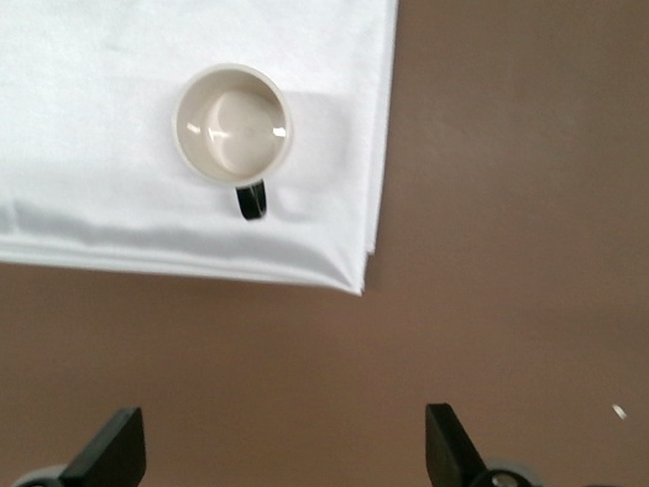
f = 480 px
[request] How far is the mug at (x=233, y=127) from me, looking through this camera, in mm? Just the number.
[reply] 458
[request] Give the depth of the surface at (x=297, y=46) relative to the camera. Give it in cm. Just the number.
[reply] 44.3
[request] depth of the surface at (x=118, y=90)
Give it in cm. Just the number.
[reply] 45.4
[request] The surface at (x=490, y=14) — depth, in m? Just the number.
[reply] 0.441
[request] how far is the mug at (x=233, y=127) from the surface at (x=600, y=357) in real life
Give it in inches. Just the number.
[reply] 17.3
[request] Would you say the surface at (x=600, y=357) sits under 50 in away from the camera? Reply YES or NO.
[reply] YES
